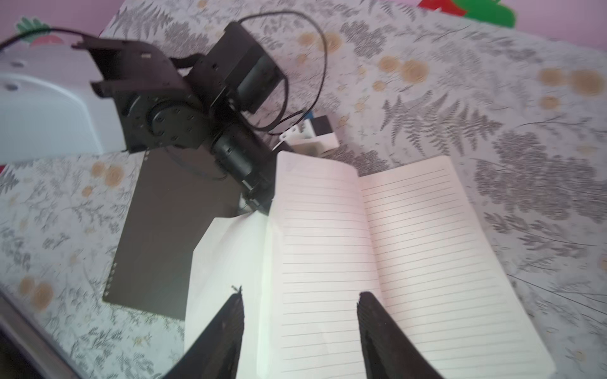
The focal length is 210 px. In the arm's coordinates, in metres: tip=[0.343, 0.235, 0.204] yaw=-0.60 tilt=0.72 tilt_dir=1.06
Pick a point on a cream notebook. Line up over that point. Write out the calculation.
Cream notebook: pixel (427, 245)
Where the gripper would land: (310, 273)
Gap right in the picture ~ 0.150 m
Gap up in the picture ~ 0.024 m
Picture right, in the arm's axes = (cos(yaw), sin(yaw)) = (cos(-0.60), sin(-0.60)) = (0.825, -0.565)
Picture up, in the arm's axes = (-sin(yaw), cos(yaw)) = (0.565, 0.825)
Move = gap right * picture right + gap up * picture up = 0.150 * (0.825, -0.565) + 0.024 * (0.565, 0.825) = (0.137, -0.065) m
New position = tip + move = (0.343, 0.235) + (0.137, -0.065) = (0.480, 0.170) m
Length of the move = sqrt(0.137**2 + (-0.065)**2) = 0.152 m
Lined up already (within 0.02 m)? 0.152 >= 0.02, so no
